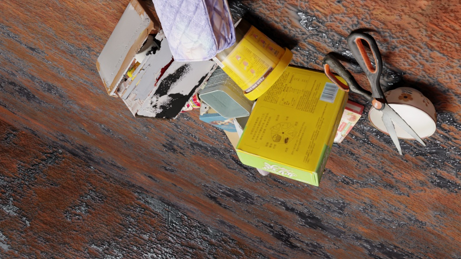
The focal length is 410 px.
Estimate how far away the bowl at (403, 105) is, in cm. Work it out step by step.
Endpoints: (368, 114), (436, 114)
Real size ≈ 12.2 cm
Size in the image = 436 − 368 = 68 px
Distance = focal length × real size ÷ size in the image = 410 × 12.2 ÷ 68 = 73.6 cm
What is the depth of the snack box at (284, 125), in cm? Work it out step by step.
Endpoints: (310, 70), (276, 174)
Real size ≈ 21.0 cm
Size in the image = √((310 − 276)² + (174 − 70)²) = 109 px
Distance = focal length × real size ÷ size in the image = 410 × 21.0 ÷ 109 = 79.0 cm
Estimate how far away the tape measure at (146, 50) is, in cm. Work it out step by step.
Endpoints: (155, 37), (138, 62)
Real size ≈ 7.0 cm
Size in the image = √((155 − 138)² + (62 − 37)²) = 30 px
Distance = focal length × real size ÷ size in the image = 410 × 7.0 ÷ 30 = 95.7 cm
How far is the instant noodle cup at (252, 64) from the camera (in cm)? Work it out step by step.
Endpoints: (234, 25), (290, 62)
Real size ≈ 12.3 cm
Size in the image = √((290 − 234)² + (62 − 25)²) = 67 px
Distance = focal length × real size ÷ size in the image = 410 × 12.3 ÷ 67 = 75.3 cm
